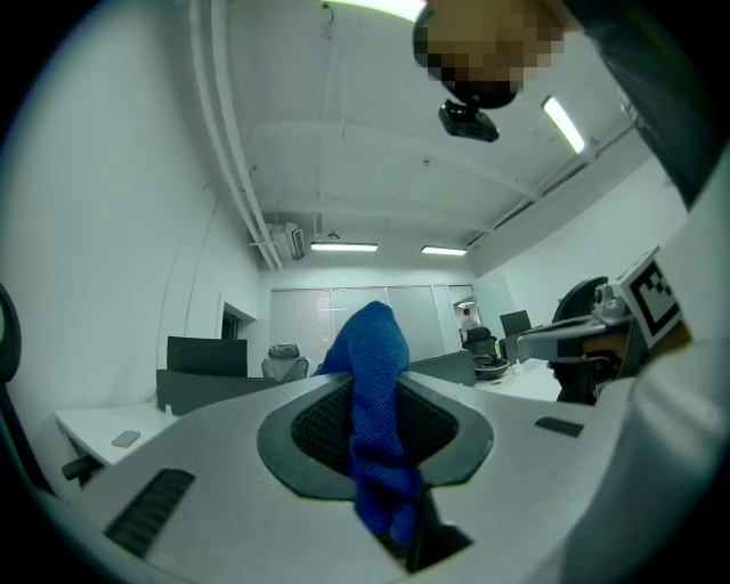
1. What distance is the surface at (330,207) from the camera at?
Around 2.644 metres.
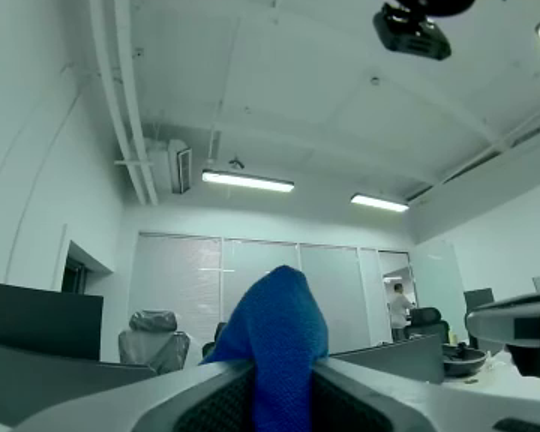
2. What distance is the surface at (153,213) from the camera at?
Around 2.860 metres.
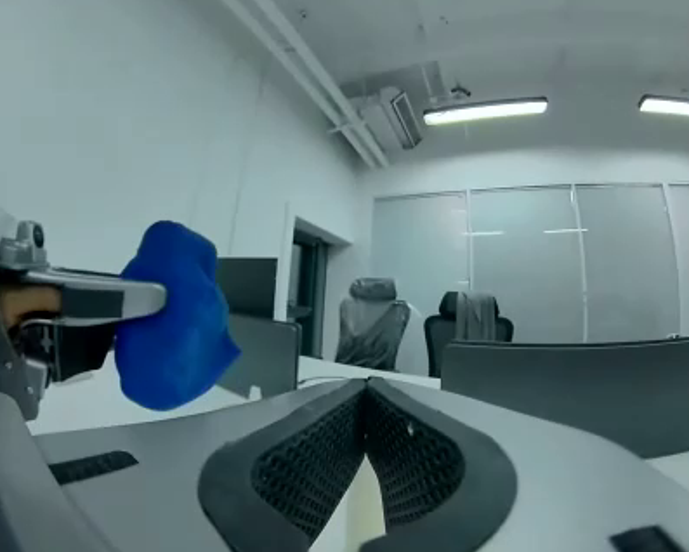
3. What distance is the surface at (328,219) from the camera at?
Around 2.645 metres.
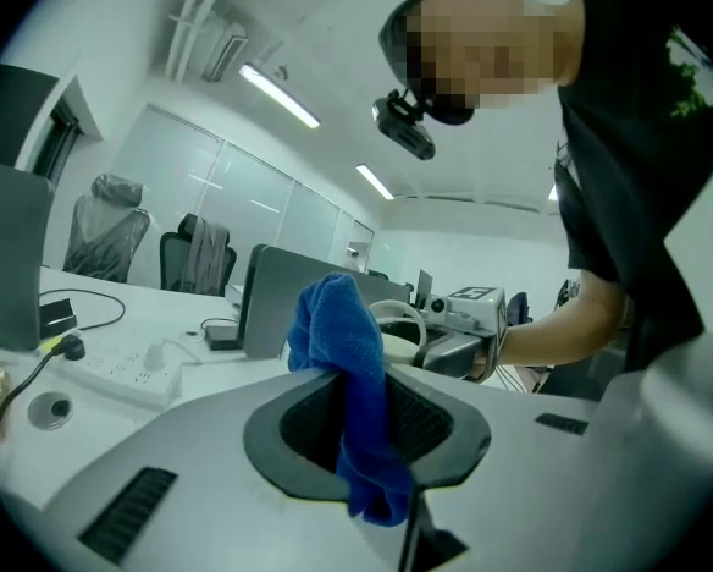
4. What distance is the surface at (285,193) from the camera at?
Around 2.474 metres.
